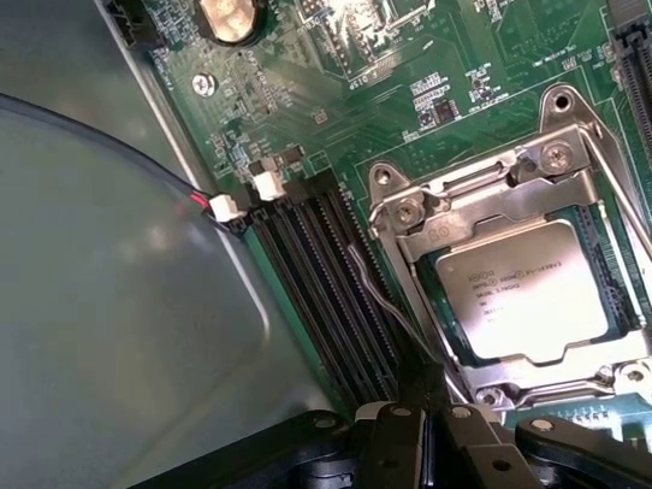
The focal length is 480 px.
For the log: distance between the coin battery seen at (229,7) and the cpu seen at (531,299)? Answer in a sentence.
The vector from the coin battery seen at (229,7) to the cpu seen at (531,299) has a length of 12.9 cm.
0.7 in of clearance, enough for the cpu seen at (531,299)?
no
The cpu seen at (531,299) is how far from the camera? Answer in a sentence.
The range from the camera to the cpu seen at (531,299) is 14.3 cm.
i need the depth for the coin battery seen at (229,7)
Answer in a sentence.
The coin battery seen at (229,7) appears at a camera distance of 14.6 cm.
